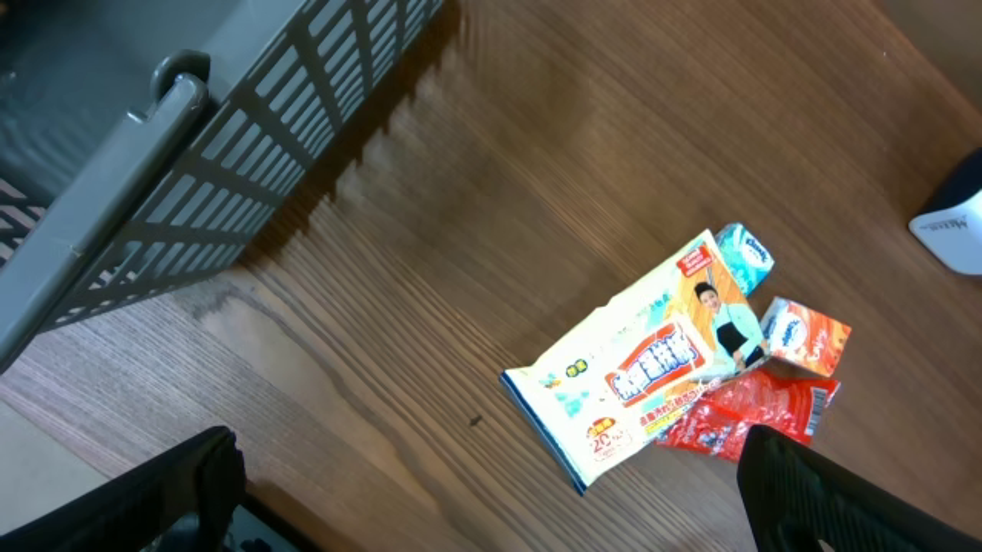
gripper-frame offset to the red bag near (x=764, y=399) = right 9.5 inches, down 8.6 inches and forward 10.9 inches
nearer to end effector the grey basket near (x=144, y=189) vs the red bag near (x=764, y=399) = grey basket
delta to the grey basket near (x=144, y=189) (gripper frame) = left 4.9 inches, up 0.9 inches and forward 4.0 inches
